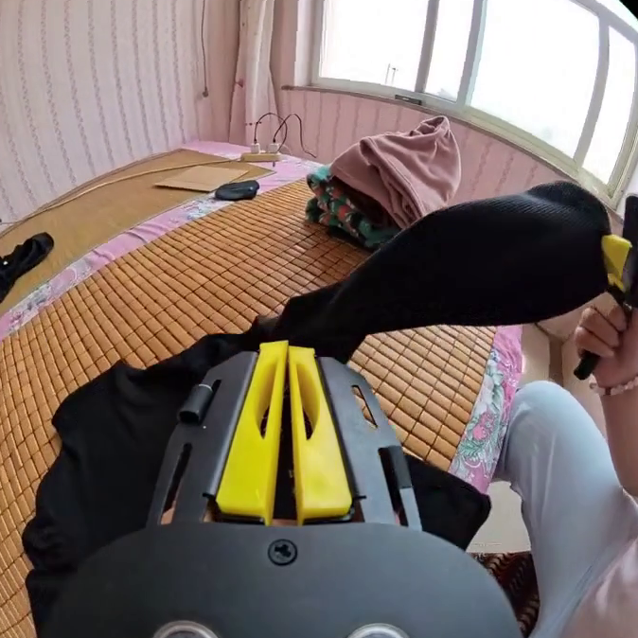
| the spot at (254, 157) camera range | 1.123 meters |
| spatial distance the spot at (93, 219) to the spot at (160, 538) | 1.092 meters |
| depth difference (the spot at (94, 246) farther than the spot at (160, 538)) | 0.549 meters |
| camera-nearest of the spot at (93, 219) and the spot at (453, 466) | The spot at (453, 466) |
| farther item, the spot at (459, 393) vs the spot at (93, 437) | The spot at (459, 393) |
